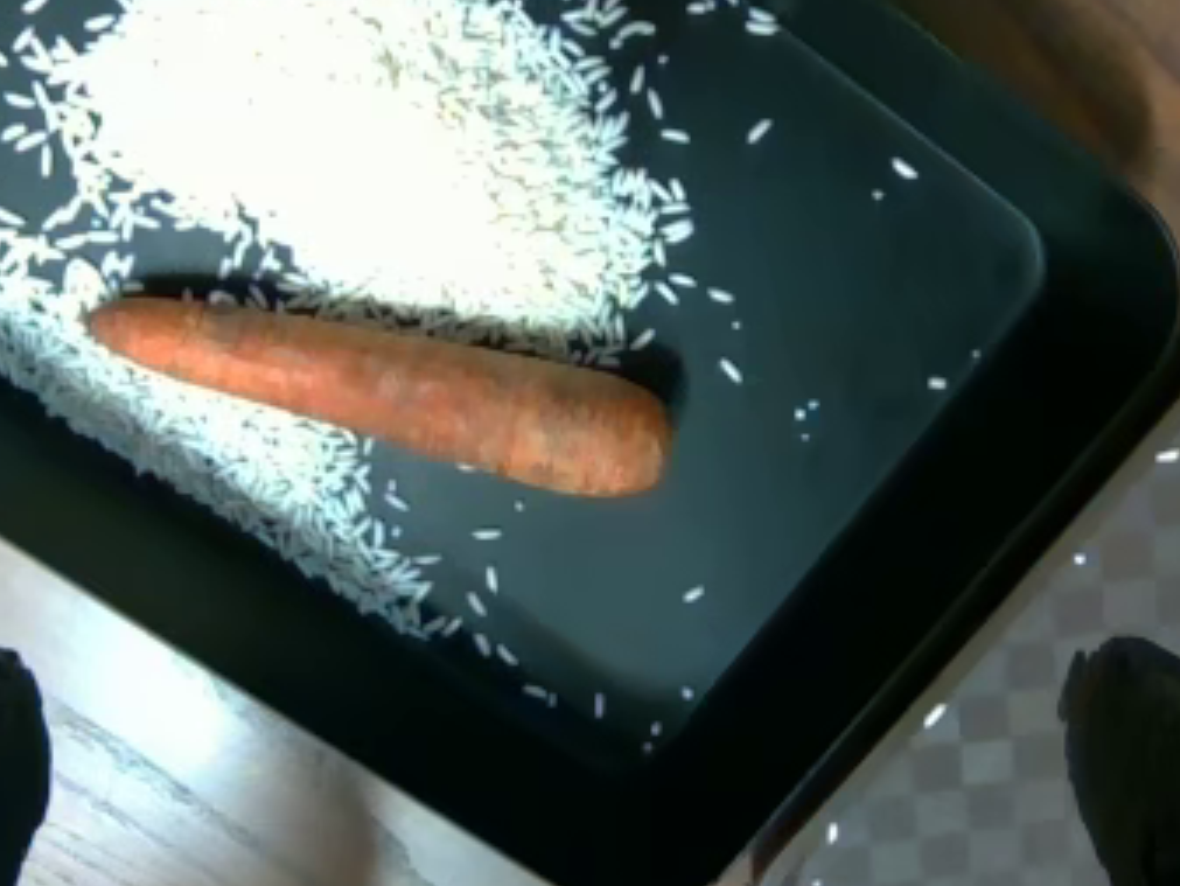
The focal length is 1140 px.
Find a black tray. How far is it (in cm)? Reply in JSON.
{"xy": [877, 527], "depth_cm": 26.5}
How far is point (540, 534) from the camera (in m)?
0.268
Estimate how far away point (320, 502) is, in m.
0.266
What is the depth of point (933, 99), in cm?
23.5
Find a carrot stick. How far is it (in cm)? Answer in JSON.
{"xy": [551, 425], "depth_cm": 24.1}
